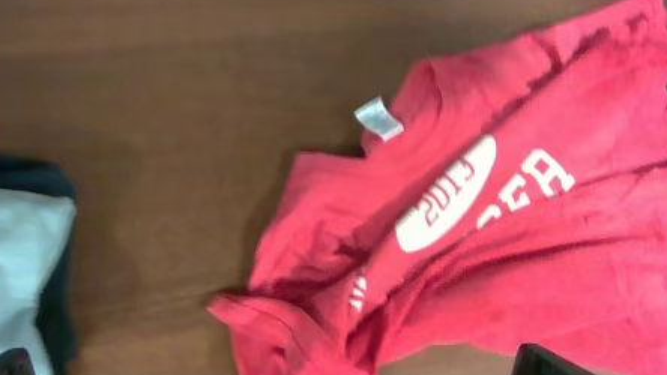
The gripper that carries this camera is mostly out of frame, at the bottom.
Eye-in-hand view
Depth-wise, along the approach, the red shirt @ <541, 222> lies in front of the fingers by 13.3 inches.
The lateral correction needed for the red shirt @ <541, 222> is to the right.
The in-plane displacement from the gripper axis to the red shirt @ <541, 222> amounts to 9.9 inches to the right and 6.0 inches down.
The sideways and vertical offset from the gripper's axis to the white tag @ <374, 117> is 3.5 inches to the right and 2.3 inches down.
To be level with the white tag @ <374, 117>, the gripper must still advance 14.7 inches.
